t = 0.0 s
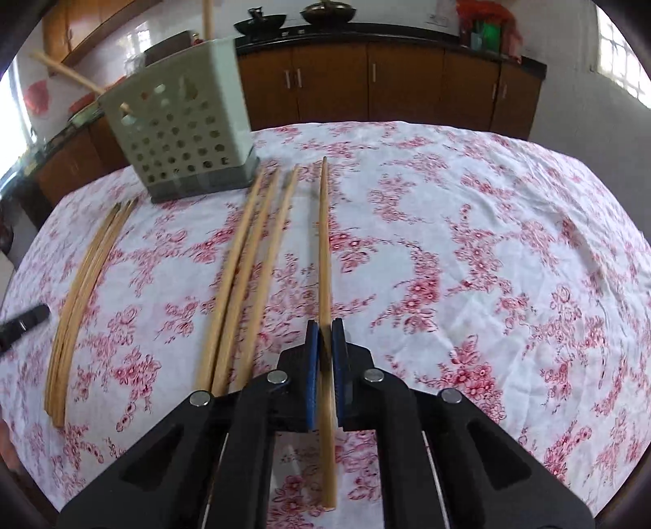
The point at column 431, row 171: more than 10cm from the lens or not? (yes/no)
Yes.
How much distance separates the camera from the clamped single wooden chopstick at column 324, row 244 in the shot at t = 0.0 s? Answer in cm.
16.2cm.
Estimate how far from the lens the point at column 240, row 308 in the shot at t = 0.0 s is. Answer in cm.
It's 13.8cm away.
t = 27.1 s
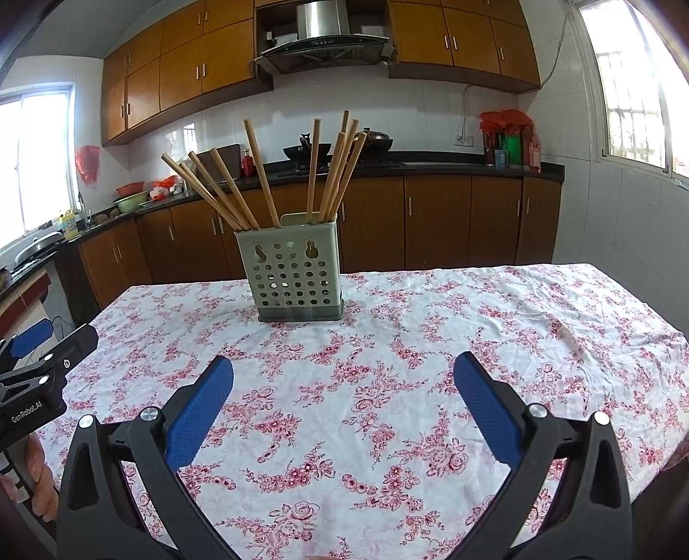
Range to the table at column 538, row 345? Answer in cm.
About 26.7cm.
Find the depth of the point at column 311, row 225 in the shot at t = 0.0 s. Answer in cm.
Roughly 17.9cm from the viewpoint.
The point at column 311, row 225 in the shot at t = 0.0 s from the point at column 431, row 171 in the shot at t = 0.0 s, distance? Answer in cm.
They're about 13.7cm apart.
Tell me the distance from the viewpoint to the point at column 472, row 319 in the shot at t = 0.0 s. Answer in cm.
12.3cm from the camera.
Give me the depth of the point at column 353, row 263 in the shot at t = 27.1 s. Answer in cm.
About 157.4cm.
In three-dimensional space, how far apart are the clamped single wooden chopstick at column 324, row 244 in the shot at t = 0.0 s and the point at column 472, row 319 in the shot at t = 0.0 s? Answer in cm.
About 10.2cm apart.
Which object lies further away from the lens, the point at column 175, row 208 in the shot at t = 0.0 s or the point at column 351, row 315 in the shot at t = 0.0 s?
The point at column 175, row 208 in the shot at t = 0.0 s is further away.
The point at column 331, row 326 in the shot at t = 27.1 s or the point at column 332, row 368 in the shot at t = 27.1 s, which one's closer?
Should be the point at column 332, row 368 in the shot at t = 27.1 s.
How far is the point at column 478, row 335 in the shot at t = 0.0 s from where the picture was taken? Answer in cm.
11.7cm.
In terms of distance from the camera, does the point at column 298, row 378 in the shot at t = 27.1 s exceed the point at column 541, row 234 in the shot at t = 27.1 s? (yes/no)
No.
